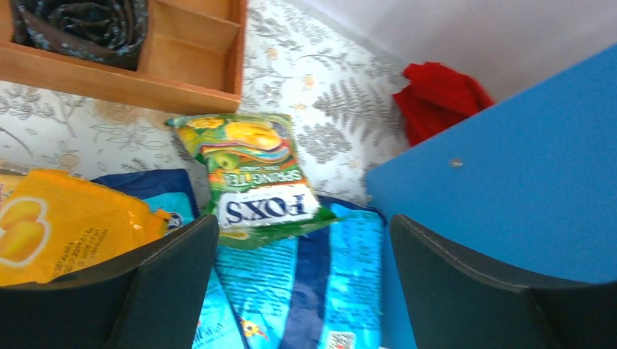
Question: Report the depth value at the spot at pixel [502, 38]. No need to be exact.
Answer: 18in

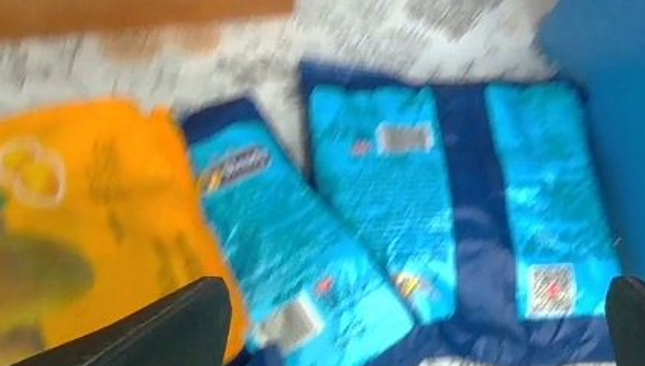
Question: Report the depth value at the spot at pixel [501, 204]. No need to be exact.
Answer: 14in

